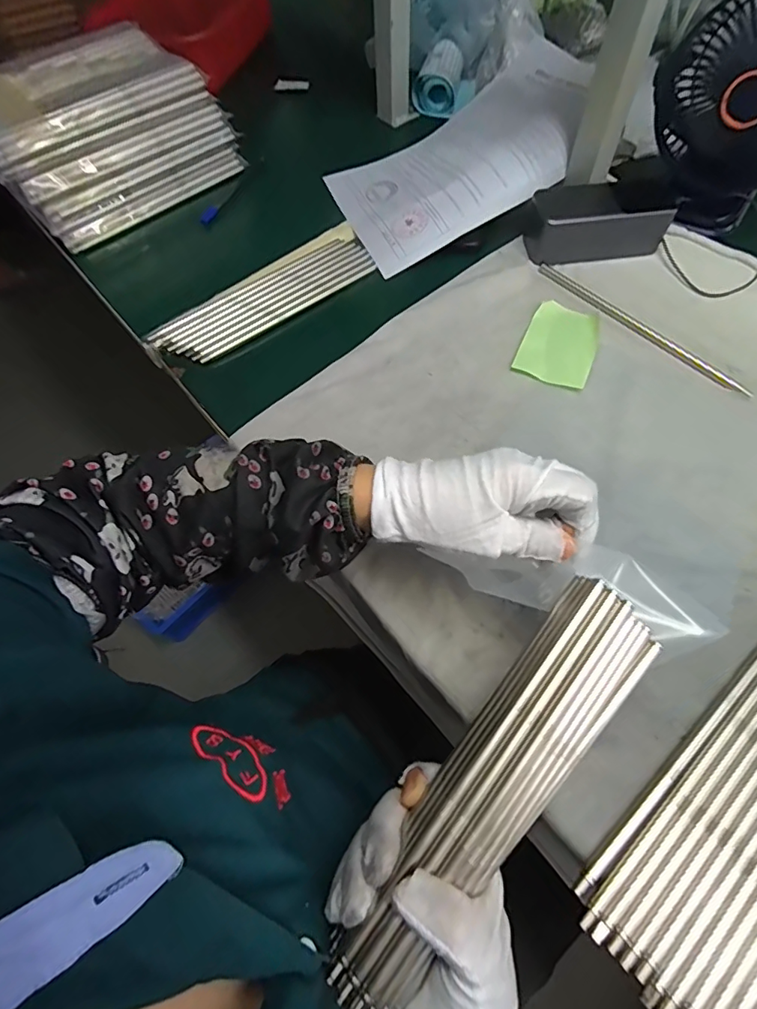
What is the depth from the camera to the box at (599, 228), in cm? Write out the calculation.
Edges: (527, 225), (675, 216)
Real size across the view ≈ 14.7 cm
Apparent size = sqrt((675 - 527)^2 + (225 - 216)^2) = 148 px
Focal length ≈ 490 px
Distance = focal length * real size / apparent size = 490 * 14.7 / 148 = 48.7 cm
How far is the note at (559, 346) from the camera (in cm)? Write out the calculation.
Edges: (573, 310), (545, 384)
Real size across the view ≈ 7.0 cm
Apparent size = sqrt((573 - 545)^2 + (384 - 310)^2) = 79 px
Distance = focal length * real size / apparent size = 490 * 7.0 / 79 = 43.4 cm
